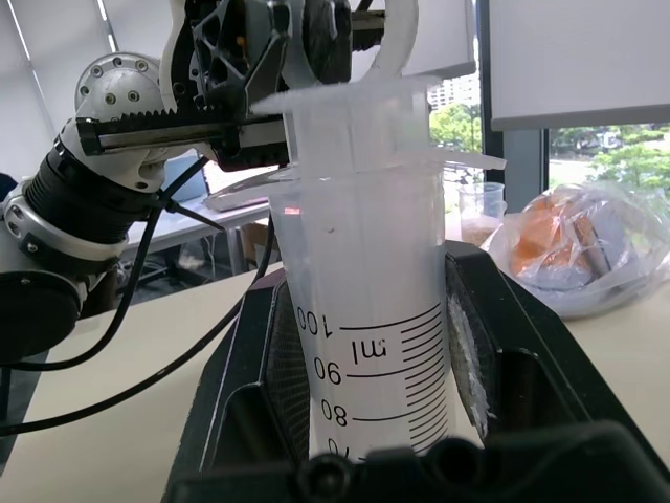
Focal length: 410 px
<question>How far back is point 574,304 relative to point 175,129, as seen by the camera? Round it.</question>
<answer>That's about 27 centimetres.</answer>
<question>How far back is point 47,221 relative to point 251,391, as seen by the camera? Round it.</question>
<answer>That's about 16 centimetres.</answer>
<question>How far back is point 549,71 relative to point 58,320, as seen by the camera? Round it.</question>
<answer>That's about 54 centimetres.</answer>
<question>At what distance from the camera does point 437,240 appear? Round it.</question>
<answer>The camera is 8 centimetres from point 437,240.</answer>
